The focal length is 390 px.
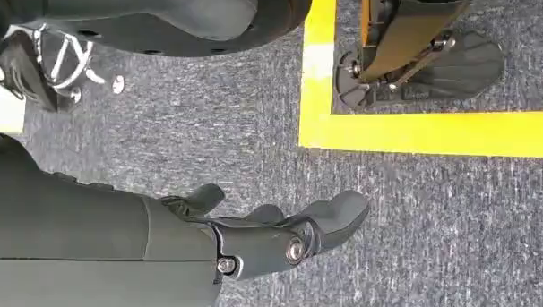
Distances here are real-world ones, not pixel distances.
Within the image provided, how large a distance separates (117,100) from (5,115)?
65.2cm

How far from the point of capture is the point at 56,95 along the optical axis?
1.203 m

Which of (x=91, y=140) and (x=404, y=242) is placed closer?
(x=404, y=242)

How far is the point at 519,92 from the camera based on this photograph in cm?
52.7

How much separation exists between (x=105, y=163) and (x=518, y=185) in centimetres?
96.5

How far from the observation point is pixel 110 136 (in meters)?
1.057

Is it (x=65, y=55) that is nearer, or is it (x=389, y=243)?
(x=389, y=243)

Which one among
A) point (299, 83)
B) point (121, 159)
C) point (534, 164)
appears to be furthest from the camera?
point (121, 159)

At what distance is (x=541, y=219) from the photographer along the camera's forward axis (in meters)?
0.511

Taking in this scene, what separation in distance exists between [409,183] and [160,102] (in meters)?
0.614

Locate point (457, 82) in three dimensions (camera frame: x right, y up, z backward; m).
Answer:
(0.267, 0.102, -0.559)

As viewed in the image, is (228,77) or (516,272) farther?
(228,77)

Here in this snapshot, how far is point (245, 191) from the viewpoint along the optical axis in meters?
0.790

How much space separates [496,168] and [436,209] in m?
0.101

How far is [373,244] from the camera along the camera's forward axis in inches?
25.15

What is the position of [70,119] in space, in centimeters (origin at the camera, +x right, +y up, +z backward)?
(-62.2, 10.5, -117.6)

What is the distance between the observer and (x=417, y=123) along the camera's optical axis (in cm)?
60.0

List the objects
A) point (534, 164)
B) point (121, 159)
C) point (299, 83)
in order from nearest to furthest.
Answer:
point (534, 164) → point (299, 83) → point (121, 159)

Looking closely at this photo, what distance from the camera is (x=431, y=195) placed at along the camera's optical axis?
58.9cm

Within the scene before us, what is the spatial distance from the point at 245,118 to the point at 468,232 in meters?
0.449

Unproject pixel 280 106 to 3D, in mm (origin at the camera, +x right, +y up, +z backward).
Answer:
(16, 92, -747)

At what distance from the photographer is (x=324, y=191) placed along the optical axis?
0.690 m

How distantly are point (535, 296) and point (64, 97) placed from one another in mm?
1264
